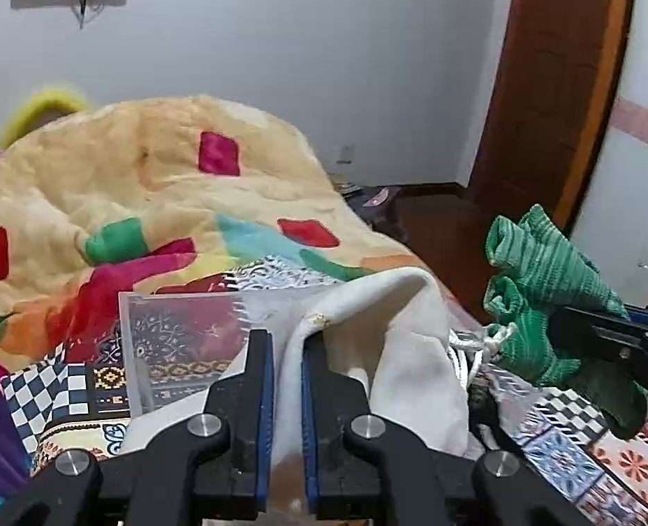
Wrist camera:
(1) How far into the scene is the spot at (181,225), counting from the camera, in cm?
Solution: About 59.4 centimetres from the camera.
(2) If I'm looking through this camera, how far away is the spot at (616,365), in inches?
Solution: That's 5.9 inches.
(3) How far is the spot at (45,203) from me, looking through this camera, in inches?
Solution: About 23.8 inches from the camera.
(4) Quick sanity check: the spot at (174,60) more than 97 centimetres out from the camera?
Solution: yep
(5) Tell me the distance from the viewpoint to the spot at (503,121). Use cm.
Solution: Around 210.9 centimetres.
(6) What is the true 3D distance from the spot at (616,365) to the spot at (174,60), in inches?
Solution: About 63.0 inches apart.
